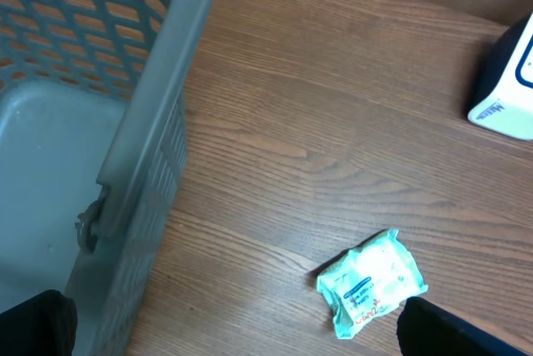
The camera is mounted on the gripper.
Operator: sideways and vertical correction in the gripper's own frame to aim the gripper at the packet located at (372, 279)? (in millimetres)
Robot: It's 149 millimetres to the right and 174 millimetres down.
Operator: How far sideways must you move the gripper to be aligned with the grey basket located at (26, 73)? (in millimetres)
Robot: That's 235 millimetres to the left.
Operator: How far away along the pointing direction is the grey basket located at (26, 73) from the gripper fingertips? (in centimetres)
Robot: Looks like 33.5 centimetres.
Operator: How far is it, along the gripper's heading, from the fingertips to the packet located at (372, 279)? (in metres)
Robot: Still 0.218 metres.
